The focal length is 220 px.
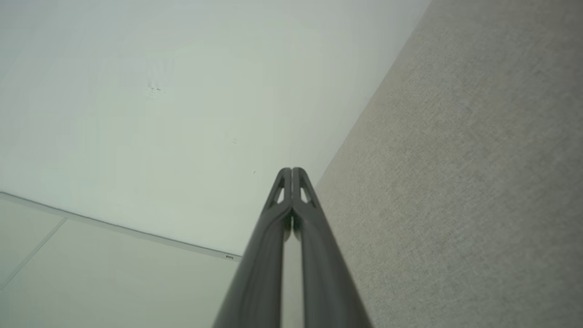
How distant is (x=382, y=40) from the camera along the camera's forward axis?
508mm

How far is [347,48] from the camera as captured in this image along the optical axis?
526 millimetres

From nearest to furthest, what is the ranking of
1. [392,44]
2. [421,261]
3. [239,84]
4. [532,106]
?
[532,106] < [421,261] < [392,44] < [239,84]

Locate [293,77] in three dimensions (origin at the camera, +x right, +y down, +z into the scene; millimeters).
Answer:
(8, -219, 579)

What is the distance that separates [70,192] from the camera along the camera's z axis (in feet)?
3.18

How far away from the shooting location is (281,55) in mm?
551

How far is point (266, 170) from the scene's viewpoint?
773mm

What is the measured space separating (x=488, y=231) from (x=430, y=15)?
11.51 inches

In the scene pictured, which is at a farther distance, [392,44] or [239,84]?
[239,84]

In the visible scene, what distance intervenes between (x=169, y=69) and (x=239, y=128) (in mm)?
246

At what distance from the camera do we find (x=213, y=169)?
0.80 meters

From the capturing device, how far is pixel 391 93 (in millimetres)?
332

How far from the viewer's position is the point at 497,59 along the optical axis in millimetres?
175

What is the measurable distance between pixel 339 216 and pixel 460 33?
28.2 cm

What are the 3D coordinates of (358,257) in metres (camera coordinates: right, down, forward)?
(0.086, 0.121, 0.278)

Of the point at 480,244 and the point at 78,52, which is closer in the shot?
the point at 480,244

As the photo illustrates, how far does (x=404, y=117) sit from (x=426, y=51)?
91mm

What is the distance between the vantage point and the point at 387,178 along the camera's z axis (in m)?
0.27

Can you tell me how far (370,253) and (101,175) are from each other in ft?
3.50

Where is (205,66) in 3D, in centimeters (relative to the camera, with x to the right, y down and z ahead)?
(-22.7, -25.2, 58.7)

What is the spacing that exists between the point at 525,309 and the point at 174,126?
0.81 metres

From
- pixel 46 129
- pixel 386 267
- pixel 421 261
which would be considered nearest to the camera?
pixel 421 261

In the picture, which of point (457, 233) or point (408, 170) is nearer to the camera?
point (457, 233)
